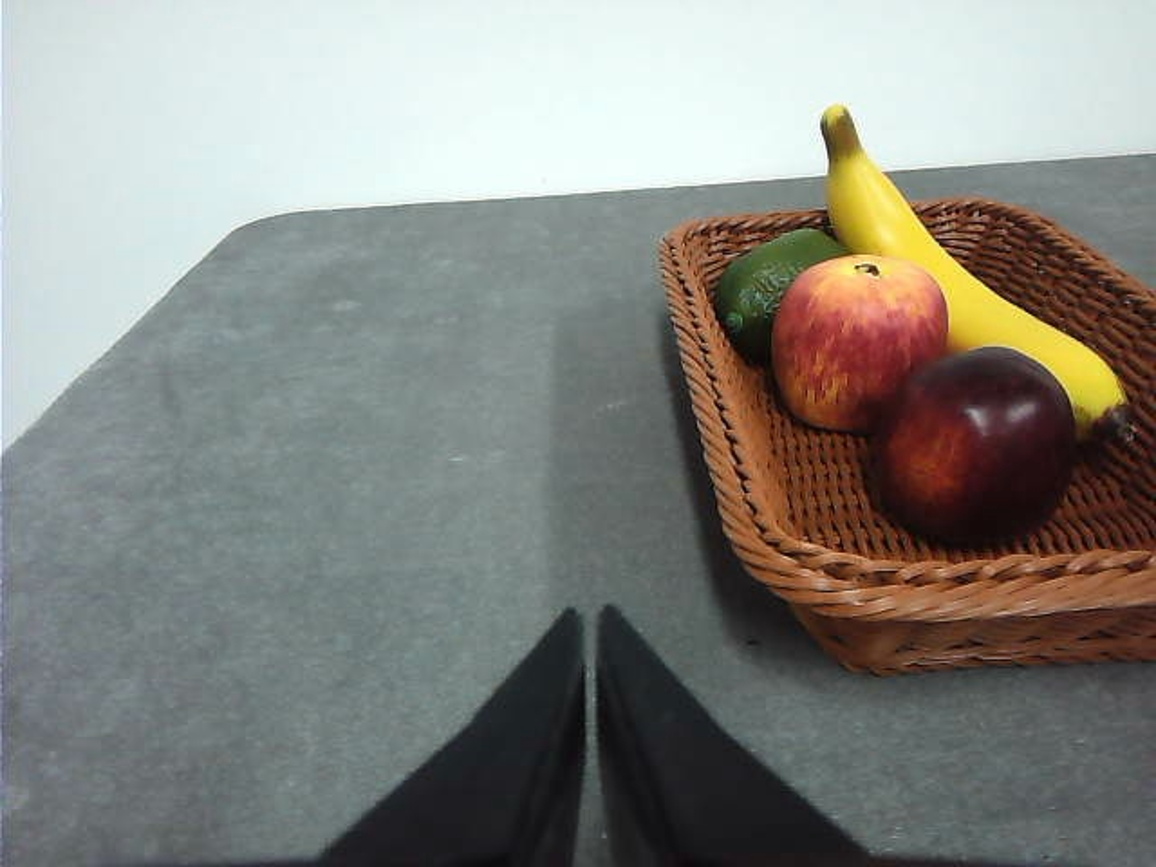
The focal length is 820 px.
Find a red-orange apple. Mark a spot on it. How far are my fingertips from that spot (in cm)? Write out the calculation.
Where the fingertips would meet: at (598, 631), depth ≈ 12.3 cm
Red-orange apple: at (860, 320), depth ≈ 31.6 cm
Forward = object depth - fingertip depth = 31.6 - 12.3 = 19.3 cm
Right of the fingertips ≈ 10.2 cm
Down from the fingertips ≈ -7.4 cm
Total distance = √(forward² + right² + down²) = √(19.3² + 10.2² + (-7.4)²) = 23.0 cm
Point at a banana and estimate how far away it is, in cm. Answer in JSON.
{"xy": [873, 217], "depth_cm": 39.4}
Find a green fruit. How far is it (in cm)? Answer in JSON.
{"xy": [752, 284], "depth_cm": 38.6}
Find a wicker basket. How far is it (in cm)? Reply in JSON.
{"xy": [893, 604], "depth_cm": 20.5}
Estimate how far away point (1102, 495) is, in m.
0.309
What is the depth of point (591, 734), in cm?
24.4
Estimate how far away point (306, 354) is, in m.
0.468
